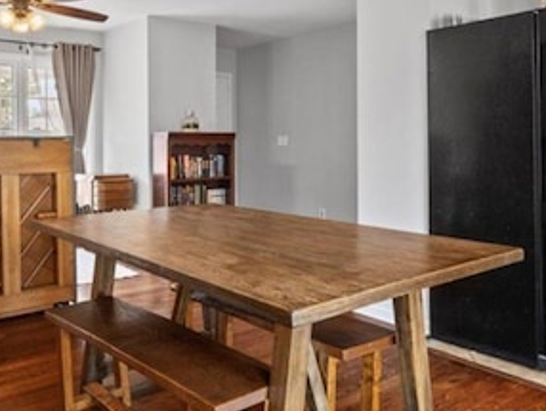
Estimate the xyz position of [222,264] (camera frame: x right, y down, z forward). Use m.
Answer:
(-0.15, 0.17, 1.71)

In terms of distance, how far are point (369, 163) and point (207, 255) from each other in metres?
2.12

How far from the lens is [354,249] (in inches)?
75.4

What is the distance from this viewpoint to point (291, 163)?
724cm

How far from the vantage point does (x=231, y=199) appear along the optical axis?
5950 millimetres

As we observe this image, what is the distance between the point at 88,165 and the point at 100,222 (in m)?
4.19

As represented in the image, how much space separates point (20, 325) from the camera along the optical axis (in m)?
3.68

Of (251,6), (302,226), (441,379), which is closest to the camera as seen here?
(302,226)

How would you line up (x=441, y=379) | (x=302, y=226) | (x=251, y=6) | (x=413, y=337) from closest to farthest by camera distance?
(x=413, y=337) → (x=302, y=226) → (x=441, y=379) → (x=251, y=6)

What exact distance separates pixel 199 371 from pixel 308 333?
15.1 inches

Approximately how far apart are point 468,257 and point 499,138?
1.44 metres

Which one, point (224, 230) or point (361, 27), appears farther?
point (361, 27)

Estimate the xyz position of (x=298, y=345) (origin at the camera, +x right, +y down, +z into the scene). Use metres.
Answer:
(0.07, 0.36, 1.58)

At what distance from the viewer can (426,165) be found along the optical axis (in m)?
3.41

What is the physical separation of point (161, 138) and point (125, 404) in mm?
3654

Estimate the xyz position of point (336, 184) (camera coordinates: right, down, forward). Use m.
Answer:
(0.75, -0.27, 6.67)

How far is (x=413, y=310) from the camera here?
201cm

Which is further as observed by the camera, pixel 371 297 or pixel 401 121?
pixel 401 121

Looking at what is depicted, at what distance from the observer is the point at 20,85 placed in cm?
602

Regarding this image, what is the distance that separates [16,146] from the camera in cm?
365

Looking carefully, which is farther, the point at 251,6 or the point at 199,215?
the point at 251,6

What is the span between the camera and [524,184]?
2.89m

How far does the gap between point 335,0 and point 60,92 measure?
10.1ft
